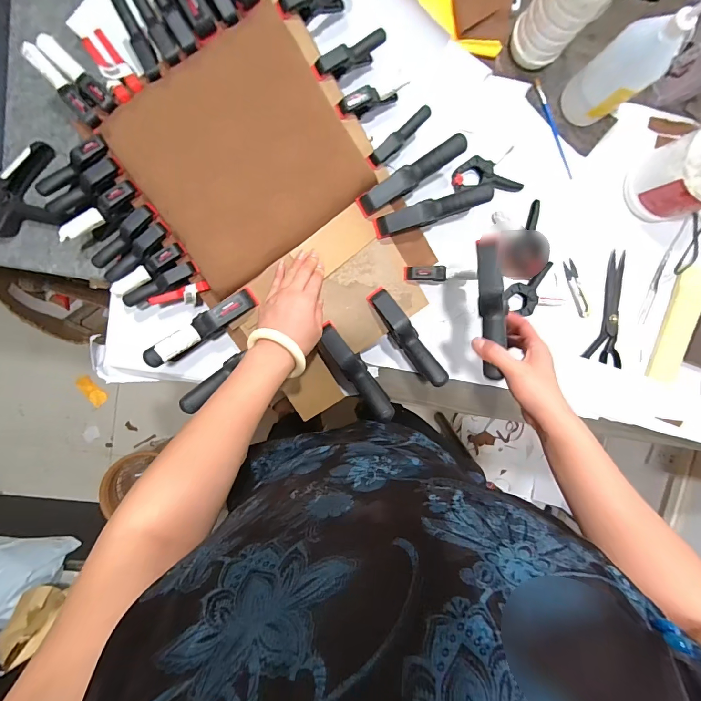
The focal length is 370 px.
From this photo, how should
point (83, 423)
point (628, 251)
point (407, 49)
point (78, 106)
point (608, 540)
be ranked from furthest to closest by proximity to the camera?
point (83, 423) → point (628, 251) → point (407, 49) → point (78, 106) → point (608, 540)

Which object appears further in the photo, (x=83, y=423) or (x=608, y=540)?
(x=83, y=423)

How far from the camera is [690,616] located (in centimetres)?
30.6

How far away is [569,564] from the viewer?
0.199 m

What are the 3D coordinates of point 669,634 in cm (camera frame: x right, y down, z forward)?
(14.9, 13.3, 17.1)

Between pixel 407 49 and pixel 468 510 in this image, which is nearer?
pixel 468 510

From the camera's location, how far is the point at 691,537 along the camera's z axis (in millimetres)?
1110

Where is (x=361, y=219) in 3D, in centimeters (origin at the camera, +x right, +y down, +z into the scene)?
(1.7, -19.4, 54.1)

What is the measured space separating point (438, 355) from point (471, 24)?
0.521 metres

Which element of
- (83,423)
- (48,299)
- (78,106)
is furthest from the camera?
(83,423)

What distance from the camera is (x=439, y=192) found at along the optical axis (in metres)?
0.605

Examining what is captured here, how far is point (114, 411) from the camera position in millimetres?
1330

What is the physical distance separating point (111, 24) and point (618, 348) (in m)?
0.939

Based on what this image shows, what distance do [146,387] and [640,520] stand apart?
144.9 cm

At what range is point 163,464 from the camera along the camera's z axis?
13.24 inches

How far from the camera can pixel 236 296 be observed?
20.24 inches

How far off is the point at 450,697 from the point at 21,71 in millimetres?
844

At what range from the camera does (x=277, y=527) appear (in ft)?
0.788

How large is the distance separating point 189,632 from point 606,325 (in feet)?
2.411

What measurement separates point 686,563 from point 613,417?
40.3 cm

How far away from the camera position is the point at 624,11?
0.626 m

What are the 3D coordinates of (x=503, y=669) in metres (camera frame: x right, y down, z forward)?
(0.060, 0.124, 0.143)

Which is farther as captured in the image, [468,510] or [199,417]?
[199,417]
